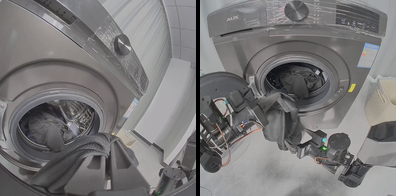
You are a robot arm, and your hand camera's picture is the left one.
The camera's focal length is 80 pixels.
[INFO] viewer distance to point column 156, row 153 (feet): 5.1
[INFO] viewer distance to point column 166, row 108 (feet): 6.1
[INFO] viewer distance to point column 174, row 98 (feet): 5.7
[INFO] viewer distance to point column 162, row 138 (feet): 5.9
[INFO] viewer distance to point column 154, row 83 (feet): 5.8
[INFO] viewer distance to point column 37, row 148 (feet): 0.9
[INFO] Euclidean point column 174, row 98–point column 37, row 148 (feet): 9.3
